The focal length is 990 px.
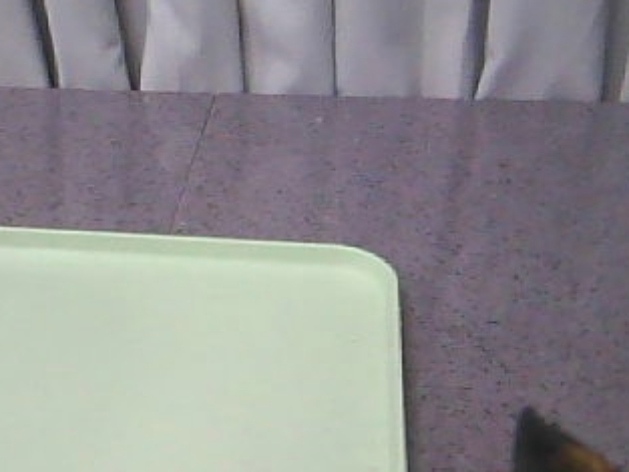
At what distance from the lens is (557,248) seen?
1.874 feet

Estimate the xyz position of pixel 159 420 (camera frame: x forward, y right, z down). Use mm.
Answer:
(424, -67, 80)

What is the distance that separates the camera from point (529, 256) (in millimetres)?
562

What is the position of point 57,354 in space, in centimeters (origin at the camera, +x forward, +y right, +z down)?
(45.7, -12.1, 5.6)

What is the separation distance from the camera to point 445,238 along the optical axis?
1.891 ft

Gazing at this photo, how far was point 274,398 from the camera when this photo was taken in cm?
44.2

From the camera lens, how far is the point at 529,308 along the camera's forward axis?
519 millimetres

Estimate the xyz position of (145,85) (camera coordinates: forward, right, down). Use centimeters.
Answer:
(76.9, -13.2, -11.9)

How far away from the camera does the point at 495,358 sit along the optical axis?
48.1cm

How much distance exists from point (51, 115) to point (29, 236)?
8.10 inches

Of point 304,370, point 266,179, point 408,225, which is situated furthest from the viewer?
point 266,179

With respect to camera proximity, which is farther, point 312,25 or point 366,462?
point 312,25

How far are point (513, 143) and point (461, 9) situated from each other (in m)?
0.11

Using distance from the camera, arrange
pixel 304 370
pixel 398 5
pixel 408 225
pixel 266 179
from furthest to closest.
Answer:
pixel 398 5, pixel 266 179, pixel 408 225, pixel 304 370

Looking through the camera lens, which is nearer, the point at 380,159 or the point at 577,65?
the point at 380,159

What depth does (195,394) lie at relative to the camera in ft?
1.45

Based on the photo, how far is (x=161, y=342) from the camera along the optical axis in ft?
1.54

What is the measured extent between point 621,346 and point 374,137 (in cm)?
25.6

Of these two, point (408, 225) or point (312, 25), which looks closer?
point (408, 225)

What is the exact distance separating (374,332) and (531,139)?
26.1cm

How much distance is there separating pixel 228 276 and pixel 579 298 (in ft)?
0.59

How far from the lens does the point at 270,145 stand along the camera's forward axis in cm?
67.8

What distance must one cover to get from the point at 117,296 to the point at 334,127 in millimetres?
258
